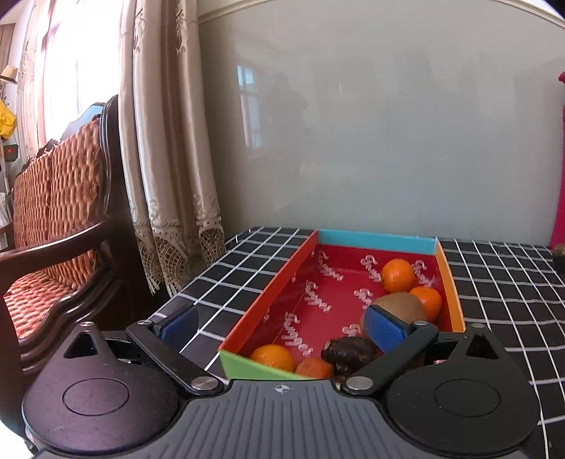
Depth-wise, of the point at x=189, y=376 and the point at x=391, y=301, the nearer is the point at x=189, y=376.
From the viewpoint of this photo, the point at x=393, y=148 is 45.8 cm away.
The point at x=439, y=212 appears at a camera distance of 46.3 cm.
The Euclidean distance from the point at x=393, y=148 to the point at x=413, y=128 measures 5.9 cm.
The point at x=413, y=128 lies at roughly 42.7 cm from the camera.
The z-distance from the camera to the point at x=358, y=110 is 45.4 cm.
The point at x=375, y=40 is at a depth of 38.0 cm.
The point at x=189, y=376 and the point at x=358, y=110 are 52.0 cm apart.
